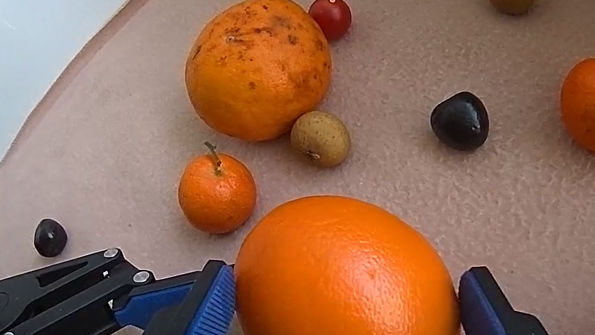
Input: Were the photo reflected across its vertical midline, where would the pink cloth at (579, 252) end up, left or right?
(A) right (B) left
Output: B
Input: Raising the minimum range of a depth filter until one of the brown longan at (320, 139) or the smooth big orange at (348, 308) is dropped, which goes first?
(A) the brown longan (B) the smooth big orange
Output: B
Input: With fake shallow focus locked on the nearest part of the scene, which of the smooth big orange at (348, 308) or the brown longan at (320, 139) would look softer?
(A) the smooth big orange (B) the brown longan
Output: B
